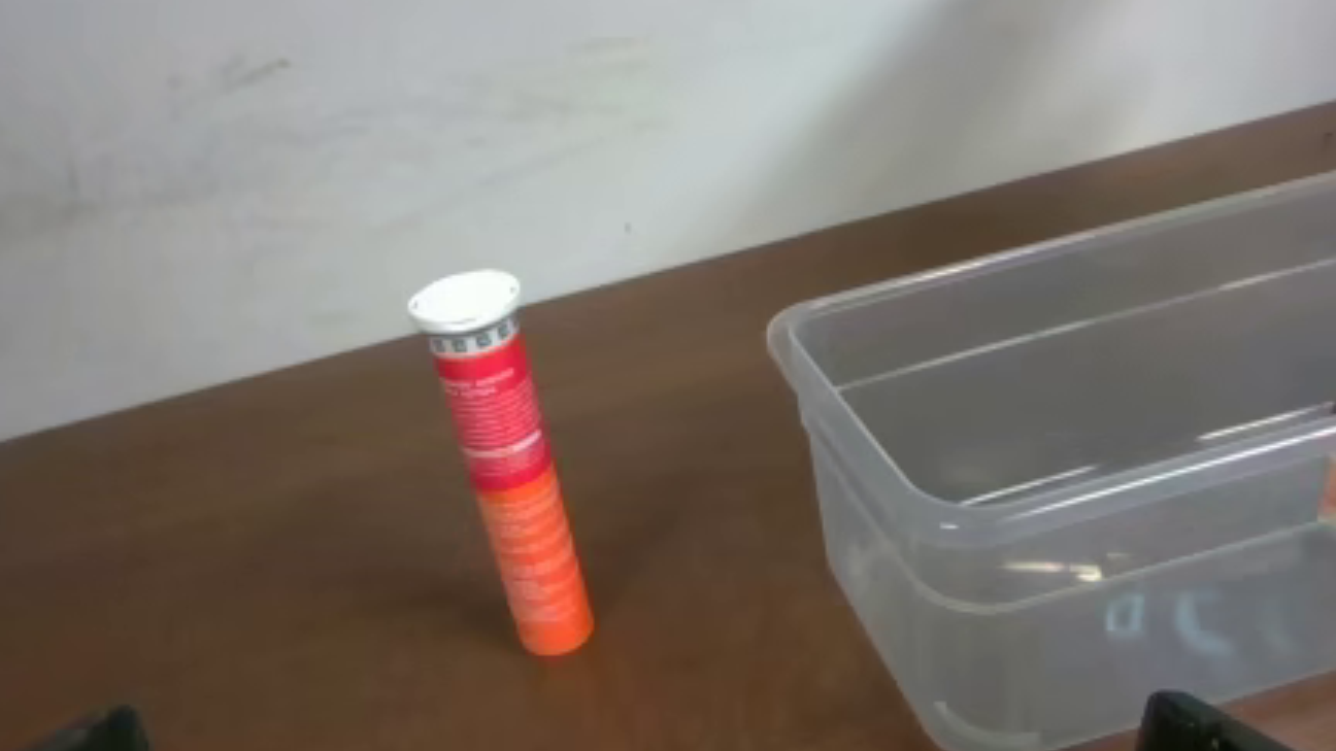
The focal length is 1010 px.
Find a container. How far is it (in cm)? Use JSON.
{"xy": [1077, 428], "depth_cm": 38.6}
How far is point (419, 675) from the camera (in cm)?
36.3
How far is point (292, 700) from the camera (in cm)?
36.3
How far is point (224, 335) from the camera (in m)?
0.611
